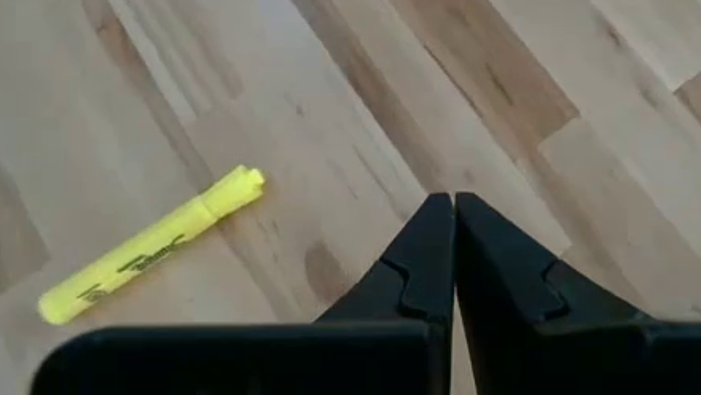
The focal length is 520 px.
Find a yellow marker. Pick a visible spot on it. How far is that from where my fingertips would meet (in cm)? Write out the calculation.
Where the fingertips would meet: at (458, 214), depth: about 10.9 cm
Yellow marker: at (236, 188), depth: about 25.5 cm
Ahead = object depth - fingertip depth = 25.5 - 10.9 = 14.6 cm
Right of the fingertips: about -9.6 cm
Down from the fingertips: about 1.3 cm
Total distance = sqrt(ahead^2 + right^2 + down^2) = sqrt(14.6^2 + (-9.6)^2 + 1.3^2) = 17.5 cm
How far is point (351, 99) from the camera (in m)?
0.276
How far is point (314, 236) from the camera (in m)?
0.261
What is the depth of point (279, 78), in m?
0.282
